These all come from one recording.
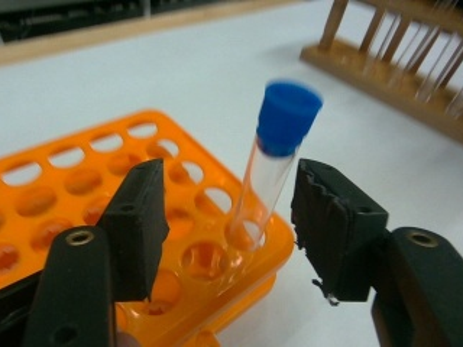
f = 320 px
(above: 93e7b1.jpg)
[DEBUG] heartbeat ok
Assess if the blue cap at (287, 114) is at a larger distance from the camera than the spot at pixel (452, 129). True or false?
False.
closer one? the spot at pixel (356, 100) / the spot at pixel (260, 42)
The spot at pixel (356, 100).
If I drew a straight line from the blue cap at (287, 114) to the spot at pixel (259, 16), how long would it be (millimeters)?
443 mm.
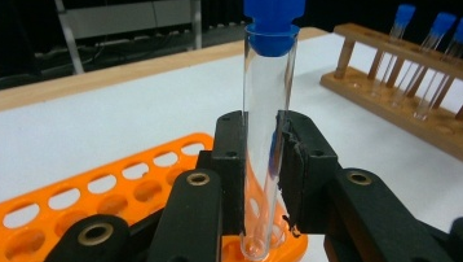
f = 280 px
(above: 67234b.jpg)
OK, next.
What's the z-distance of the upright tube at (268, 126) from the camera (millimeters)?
75 mm.
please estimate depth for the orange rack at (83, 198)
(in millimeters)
175 mm.
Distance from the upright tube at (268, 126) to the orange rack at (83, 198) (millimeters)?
149 mm.
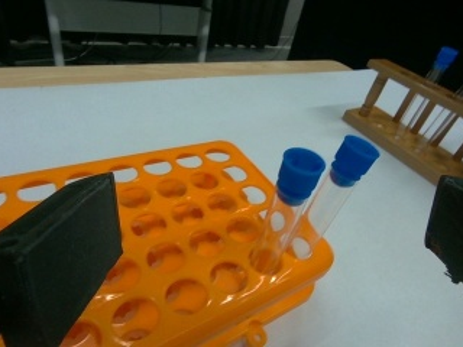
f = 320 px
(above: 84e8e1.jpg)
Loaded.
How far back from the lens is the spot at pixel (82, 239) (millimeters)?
71 mm.
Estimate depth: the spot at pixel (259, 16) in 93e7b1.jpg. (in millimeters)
473 mm.
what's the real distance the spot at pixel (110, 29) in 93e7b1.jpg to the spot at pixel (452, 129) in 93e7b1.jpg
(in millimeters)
423 mm.
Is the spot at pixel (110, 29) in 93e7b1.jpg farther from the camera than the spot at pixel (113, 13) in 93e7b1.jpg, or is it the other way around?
The spot at pixel (113, 13) in 93e7b1.jpg.
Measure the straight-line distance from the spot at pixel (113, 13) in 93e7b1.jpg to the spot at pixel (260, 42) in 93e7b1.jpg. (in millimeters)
1953 mm.
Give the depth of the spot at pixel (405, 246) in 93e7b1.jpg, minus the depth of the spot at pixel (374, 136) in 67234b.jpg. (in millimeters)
-251 mm.
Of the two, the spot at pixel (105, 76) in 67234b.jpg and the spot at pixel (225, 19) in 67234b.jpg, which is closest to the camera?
The spot at pixel (105, 76) in 67234b.jpg.
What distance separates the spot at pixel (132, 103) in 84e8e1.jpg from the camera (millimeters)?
354 mm.
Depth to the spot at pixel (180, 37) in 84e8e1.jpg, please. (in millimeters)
2190 mm.
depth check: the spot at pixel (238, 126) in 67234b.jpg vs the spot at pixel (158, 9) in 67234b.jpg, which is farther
The spot at pixel (158, 9) in 67234b.jpg.
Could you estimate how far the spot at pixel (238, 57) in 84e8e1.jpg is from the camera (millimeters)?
2350 mm.
